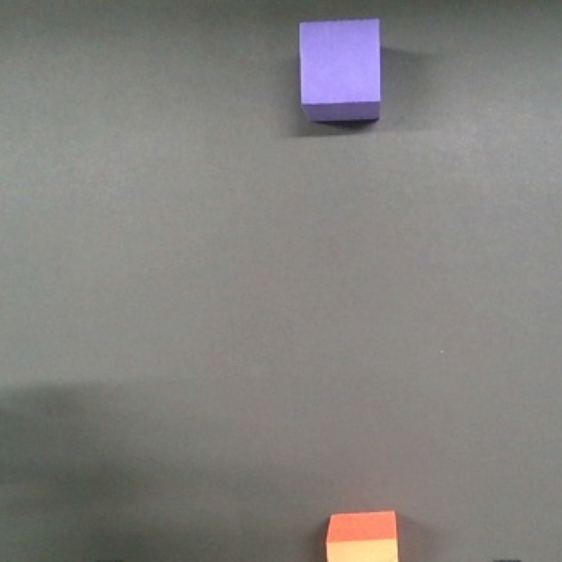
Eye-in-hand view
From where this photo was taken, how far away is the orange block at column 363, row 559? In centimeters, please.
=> Maybe 53.0 cm.
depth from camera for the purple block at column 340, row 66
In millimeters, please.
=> Close to 475 mm.
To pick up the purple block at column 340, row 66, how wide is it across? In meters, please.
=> About 0.062 m across.
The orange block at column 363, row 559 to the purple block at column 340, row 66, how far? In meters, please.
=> I get 0.398 m.
